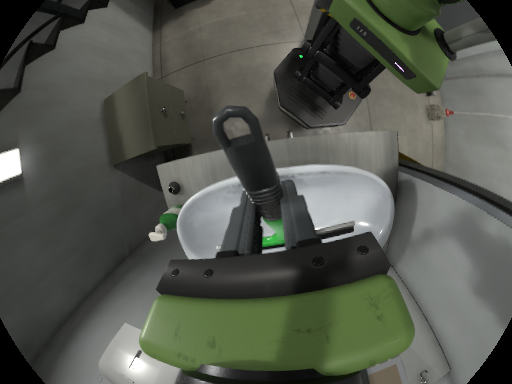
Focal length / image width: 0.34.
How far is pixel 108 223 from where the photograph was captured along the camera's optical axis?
0.691 meters

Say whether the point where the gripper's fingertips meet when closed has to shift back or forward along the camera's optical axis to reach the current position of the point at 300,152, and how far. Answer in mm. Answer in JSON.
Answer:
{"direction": "forward", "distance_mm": 268}

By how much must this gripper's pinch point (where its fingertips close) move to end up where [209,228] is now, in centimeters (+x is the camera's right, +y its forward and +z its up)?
(-13.8, 29.0, -9.3)

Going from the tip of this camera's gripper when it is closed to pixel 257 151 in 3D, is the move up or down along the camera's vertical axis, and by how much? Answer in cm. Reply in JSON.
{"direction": "up", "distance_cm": 2.3}

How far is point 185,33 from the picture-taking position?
937 millimetres

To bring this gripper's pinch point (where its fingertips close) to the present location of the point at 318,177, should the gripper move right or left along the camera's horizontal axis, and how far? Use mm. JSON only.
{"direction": "right", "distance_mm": 125}

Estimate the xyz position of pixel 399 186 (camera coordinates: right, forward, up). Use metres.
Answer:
(0.442, 0.400, 0.017)

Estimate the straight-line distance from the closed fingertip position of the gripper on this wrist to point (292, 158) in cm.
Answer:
30.1

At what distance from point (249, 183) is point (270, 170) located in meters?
0.015

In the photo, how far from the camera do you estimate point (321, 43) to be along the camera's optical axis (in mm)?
344

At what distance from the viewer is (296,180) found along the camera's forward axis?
38.0cm

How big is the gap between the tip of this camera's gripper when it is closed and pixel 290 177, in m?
0.210

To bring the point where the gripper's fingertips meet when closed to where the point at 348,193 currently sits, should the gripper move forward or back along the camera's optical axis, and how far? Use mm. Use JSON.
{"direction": "forward", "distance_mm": 239}

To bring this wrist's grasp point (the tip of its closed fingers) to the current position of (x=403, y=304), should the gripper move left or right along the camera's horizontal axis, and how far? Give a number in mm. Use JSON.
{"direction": "right", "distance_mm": 30}

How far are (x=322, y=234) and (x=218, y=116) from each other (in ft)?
0.775

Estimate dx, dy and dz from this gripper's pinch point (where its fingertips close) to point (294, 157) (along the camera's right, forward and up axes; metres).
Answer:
(0.085, 0.274, 0.093)

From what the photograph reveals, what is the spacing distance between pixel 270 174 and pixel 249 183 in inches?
0.52

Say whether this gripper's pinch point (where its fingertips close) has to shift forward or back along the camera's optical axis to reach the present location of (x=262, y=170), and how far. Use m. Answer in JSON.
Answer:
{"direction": "back", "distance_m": 0.066}

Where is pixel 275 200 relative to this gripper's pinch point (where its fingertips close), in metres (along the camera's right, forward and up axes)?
(0.000, -0.035, -0.001)

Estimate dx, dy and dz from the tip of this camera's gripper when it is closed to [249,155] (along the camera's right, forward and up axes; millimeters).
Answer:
(-16, -75, 21)
